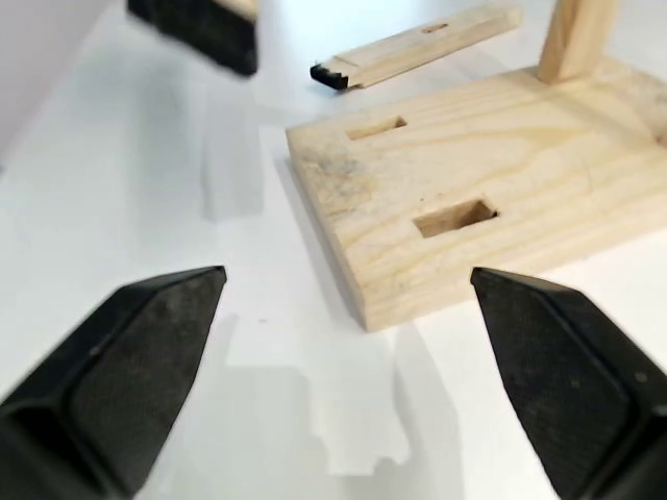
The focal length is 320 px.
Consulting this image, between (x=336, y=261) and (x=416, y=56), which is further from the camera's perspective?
(x=416, y=56)

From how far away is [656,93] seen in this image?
0.615 feet

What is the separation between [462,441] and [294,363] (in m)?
0.066

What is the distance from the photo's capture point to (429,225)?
0.474 ft

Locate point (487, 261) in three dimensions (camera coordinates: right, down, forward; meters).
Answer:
(0.059, -0.002, 0.126)

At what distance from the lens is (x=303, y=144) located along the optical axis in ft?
0.607

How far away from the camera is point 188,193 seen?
0.210 metres

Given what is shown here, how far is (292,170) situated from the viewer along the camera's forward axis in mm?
216

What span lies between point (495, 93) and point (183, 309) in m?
0.222

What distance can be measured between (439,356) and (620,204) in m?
0.102

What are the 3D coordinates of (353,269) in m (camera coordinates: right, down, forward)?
(0.007, 0.001, 0.126)

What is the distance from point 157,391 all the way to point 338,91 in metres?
0.292

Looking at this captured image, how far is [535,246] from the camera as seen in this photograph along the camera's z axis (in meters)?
0.129

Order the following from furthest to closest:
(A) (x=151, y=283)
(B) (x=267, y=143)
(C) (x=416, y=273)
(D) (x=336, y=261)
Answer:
(B) (x=267, y=143), (D) (x=336, y=261), (C) (x=416, y=273), (A) (x=151, y=283)

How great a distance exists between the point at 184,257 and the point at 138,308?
120 millimetres

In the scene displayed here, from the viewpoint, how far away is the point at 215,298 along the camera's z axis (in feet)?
0.293

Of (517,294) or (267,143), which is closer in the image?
(517,294)

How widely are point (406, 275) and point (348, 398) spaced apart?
51 millimetres

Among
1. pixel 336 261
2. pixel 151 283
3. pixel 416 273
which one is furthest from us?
pixel 336 261

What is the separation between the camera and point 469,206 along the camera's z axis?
14.6cm

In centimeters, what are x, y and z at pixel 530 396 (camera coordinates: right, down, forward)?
(4.3, 2.9, 7.0)

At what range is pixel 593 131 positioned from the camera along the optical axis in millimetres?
167

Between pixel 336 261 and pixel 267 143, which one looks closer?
pixel 336 261
